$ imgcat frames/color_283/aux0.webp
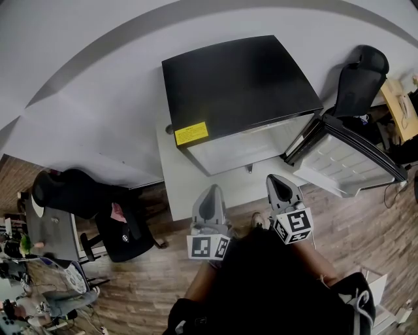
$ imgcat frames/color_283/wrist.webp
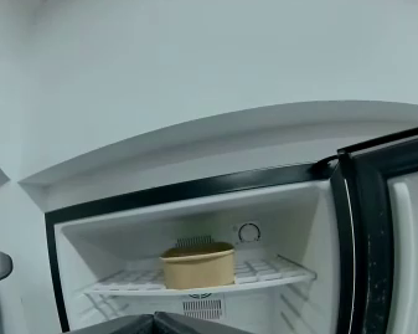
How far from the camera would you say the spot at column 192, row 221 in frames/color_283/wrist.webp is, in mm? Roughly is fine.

405

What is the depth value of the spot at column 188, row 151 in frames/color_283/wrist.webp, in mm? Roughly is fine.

688

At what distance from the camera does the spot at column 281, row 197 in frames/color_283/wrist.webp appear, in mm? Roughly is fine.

225

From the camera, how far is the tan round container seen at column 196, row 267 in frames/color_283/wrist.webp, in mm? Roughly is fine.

220

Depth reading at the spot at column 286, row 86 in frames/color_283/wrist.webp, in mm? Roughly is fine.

566

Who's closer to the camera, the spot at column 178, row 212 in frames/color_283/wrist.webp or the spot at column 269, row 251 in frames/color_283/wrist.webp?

spot at column 178, row 212 in frames/color_283/wrist.webp

